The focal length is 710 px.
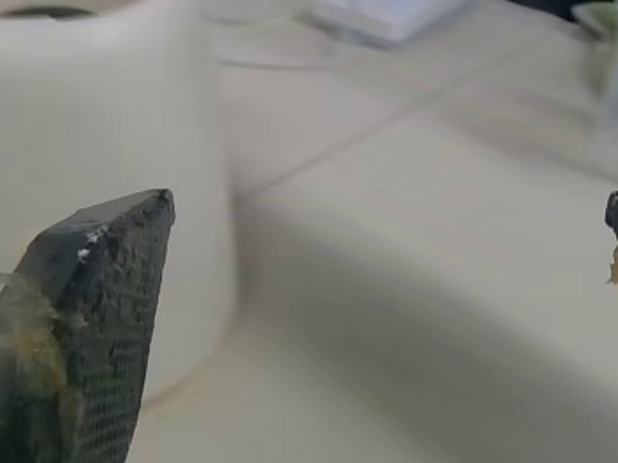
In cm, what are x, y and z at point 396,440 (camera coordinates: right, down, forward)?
(3.3, 7.8, 27.2)

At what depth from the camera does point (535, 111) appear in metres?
0.498

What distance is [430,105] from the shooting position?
1.612 feet

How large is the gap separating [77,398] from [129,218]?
2.5 centimetres

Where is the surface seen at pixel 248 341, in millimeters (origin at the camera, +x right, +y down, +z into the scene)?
(-26, 46, 307)

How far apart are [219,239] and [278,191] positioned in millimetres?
120

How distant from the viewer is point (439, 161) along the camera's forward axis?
434 millimetres

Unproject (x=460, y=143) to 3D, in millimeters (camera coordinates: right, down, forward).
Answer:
(99, -58, 454)

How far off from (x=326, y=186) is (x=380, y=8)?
0.242 metres

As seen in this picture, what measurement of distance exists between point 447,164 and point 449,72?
139 mm

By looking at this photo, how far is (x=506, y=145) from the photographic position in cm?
45.7

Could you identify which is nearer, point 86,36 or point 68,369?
point 68,369

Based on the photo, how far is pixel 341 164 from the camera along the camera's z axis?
16.54 inches

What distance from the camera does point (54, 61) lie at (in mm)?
197

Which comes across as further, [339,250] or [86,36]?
[339,250]

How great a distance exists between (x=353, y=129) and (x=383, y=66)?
0.104 meters

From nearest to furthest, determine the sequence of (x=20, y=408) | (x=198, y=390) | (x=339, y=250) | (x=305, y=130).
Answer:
(x=20, y=408) → (x=198, y=390) → (x=339, y=250) → (x=305, y=130)

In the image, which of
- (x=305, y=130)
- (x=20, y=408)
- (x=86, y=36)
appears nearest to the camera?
(x=20, y=408)

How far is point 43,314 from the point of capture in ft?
0.208

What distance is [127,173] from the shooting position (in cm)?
22.1

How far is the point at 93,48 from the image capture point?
7.85 inches

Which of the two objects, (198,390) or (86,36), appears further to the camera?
(198,390)

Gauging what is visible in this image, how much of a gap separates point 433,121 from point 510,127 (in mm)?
53
